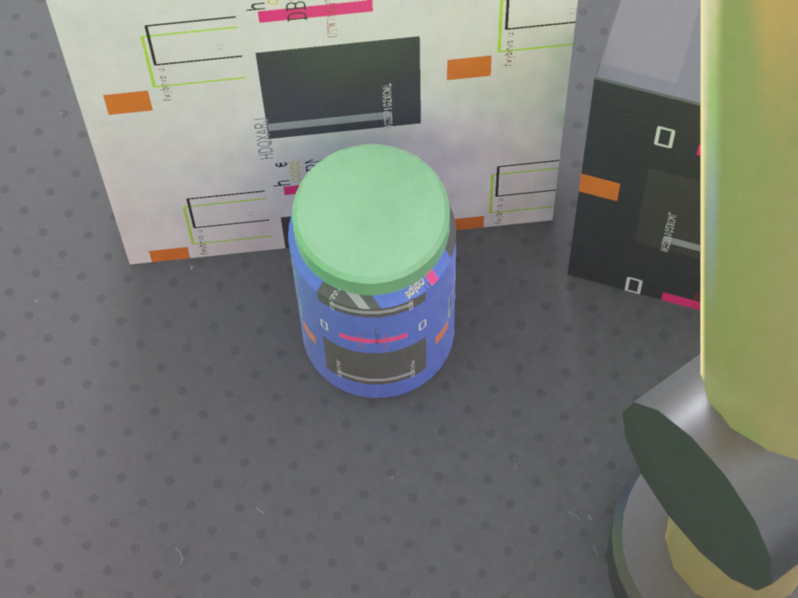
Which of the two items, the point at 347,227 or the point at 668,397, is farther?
the point at 347,227

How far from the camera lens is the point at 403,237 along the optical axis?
0.792m

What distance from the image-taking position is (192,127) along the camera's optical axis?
0.818 m

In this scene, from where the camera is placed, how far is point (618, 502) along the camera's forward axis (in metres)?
0.837

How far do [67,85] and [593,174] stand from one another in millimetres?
287

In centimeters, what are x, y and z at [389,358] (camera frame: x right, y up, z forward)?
(-0.4, -2.6, 84.8)

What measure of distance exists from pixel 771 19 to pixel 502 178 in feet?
1.310

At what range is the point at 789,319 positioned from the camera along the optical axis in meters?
0.598

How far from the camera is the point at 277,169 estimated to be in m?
0.858

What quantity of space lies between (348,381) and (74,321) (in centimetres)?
13.6

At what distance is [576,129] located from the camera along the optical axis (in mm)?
952

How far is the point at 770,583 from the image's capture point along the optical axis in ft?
2.251

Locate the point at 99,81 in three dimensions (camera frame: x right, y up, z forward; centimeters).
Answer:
(-11.9, 8.6, 77.8)

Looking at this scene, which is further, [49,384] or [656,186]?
[49,384]

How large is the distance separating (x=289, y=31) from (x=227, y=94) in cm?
5.0

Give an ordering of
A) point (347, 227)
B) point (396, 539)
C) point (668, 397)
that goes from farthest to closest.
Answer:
1. point (396, 539)
2. point (347, 227)
3. point (668, 397)

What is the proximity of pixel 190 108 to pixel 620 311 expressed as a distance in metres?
0.231

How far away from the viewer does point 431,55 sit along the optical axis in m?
0.787

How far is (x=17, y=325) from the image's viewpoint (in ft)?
2.991

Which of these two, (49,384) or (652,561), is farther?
(49,384)

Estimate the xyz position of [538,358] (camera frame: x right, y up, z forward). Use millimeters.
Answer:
(64, -27, 900)

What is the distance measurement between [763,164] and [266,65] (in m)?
0.290

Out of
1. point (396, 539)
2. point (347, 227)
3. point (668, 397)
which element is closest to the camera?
point (668, 397)
